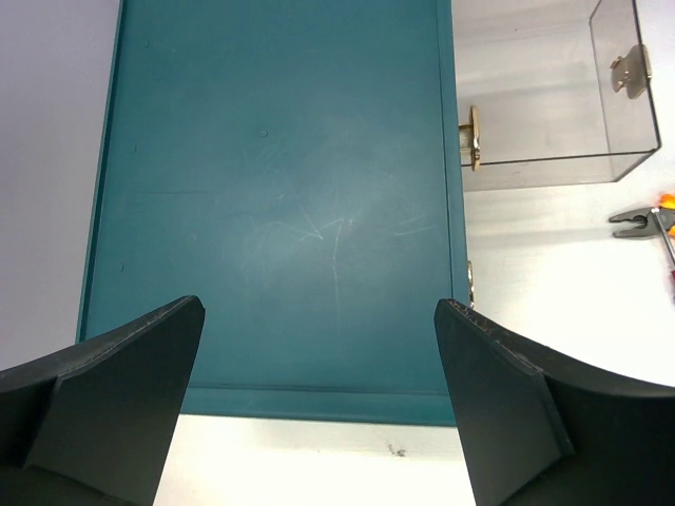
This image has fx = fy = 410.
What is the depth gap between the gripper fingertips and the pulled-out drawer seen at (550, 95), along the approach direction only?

13.5 inches

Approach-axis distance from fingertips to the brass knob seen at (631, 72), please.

9.2 inches

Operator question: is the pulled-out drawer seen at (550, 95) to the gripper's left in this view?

no

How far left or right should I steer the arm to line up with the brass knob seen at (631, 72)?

right by 9.3 inches

